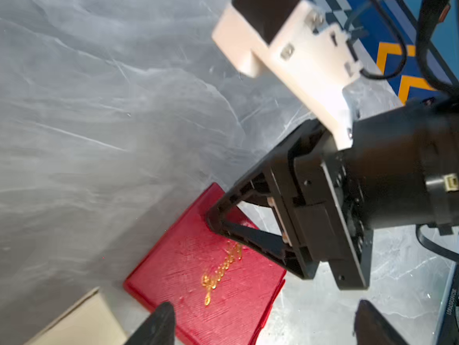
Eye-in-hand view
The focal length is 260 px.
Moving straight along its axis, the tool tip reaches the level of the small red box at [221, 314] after 5.0 cm.
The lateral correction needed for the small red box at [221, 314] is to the left.
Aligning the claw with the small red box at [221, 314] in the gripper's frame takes 3.0 cm left and 7.0 cm down.
